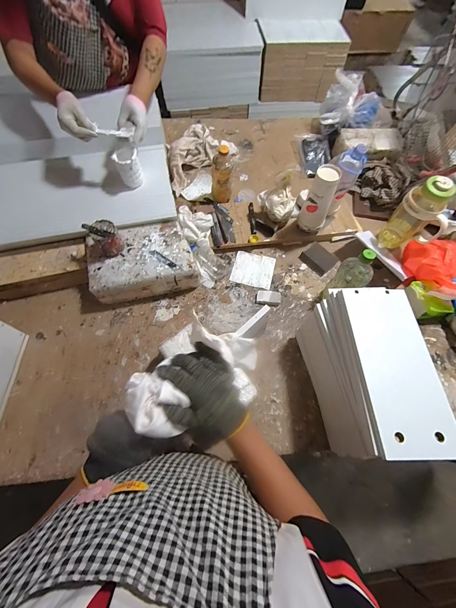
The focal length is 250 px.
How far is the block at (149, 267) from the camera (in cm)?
72.2
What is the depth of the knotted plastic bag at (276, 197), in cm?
76.3
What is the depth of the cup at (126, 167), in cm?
70.3
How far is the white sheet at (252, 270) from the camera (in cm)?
78.8
